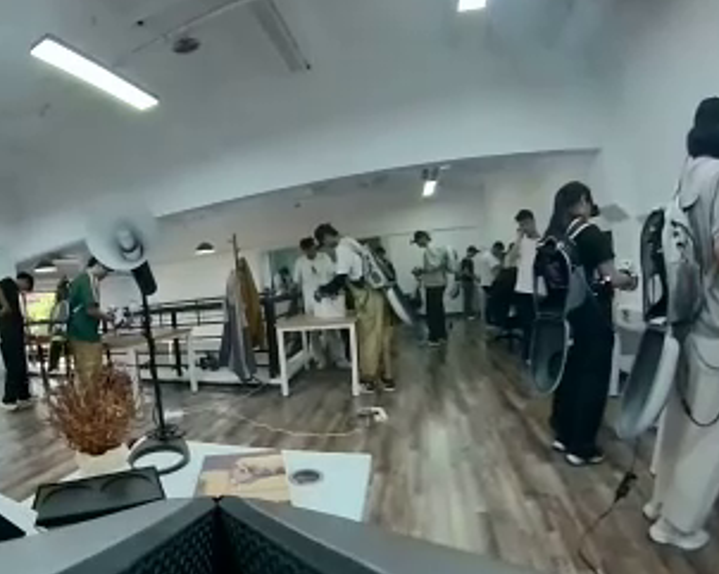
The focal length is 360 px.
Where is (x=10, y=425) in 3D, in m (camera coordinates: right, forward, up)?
(-3.233, 2.190, -1.330)

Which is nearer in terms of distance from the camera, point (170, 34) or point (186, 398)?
point (170, 34)

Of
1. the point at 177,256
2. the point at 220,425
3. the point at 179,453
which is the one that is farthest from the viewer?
the point at 177,256

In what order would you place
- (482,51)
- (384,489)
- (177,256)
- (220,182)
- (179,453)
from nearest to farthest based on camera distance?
(179,453) < (384,489) < (482,51) < (220,182) < (177,256)

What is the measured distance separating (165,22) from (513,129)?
3225 mm

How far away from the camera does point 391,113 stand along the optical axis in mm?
3522

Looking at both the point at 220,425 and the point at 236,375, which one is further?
the point at 236,375

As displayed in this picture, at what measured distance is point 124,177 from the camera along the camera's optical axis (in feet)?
12.804

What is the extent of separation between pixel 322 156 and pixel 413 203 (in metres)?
3.554

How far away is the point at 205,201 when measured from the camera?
3.820 metres

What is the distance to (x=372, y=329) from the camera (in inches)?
135.51

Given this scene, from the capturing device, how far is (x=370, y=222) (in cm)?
704.0

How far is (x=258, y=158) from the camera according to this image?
372.6 centimetres

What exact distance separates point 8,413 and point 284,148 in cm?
424.3

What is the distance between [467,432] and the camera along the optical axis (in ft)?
8.445

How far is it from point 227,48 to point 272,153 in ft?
3.793

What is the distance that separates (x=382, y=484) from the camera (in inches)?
76.10

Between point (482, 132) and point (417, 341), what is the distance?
328.8cm

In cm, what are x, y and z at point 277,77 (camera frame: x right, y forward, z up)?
(-74.0, 362.8, 228.1)

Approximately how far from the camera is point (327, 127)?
11.858ft

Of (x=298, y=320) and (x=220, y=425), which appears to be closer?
(x=220, y=425)

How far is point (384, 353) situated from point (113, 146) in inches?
167.31

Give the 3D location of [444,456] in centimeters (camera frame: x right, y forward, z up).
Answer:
(58.0, 224.2, -103.5)
